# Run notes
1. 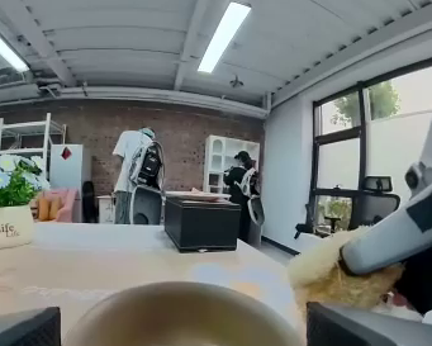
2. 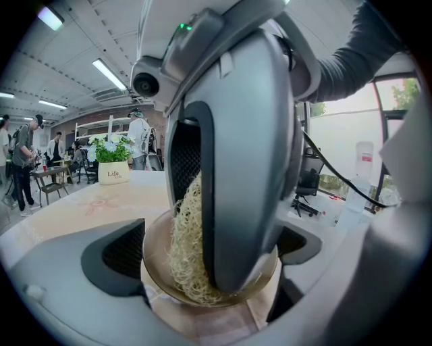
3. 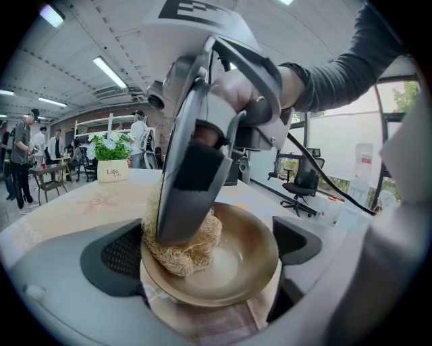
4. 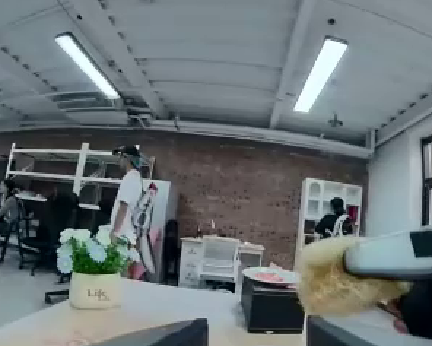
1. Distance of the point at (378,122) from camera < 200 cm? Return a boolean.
False
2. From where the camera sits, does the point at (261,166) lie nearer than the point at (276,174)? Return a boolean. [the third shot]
False
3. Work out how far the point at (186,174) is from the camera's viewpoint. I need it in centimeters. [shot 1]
Roughly 350 cm.
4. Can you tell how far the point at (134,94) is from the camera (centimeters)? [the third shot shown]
222 cm or so.
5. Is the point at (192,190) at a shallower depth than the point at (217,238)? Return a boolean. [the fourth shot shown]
False
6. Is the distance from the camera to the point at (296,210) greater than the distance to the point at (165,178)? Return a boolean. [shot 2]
True
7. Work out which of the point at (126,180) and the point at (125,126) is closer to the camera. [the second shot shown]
I'd say the point at (126,180).
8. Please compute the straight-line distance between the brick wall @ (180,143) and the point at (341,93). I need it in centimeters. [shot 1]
Roughly 276 cm.
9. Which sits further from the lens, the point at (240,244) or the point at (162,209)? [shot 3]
It would be the point at (240,244).
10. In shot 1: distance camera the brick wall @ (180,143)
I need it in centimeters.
The depth is 351 cm.
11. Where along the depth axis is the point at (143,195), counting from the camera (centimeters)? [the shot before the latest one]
That's 23 cm.
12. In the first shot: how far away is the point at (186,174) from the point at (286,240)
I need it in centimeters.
That's roughly 213 cm.
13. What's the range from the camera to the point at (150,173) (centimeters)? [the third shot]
It's 45 cm away.
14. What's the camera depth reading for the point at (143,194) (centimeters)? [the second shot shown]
The depth is 25 cm.
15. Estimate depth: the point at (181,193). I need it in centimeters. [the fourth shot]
It's 368 cm away.
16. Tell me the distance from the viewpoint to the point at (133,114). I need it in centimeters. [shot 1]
Estimated at 328 cm.
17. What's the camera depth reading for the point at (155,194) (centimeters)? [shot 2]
Its depth is about 26 cm.
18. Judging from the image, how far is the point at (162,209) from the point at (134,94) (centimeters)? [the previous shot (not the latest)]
Close to 406 cm.
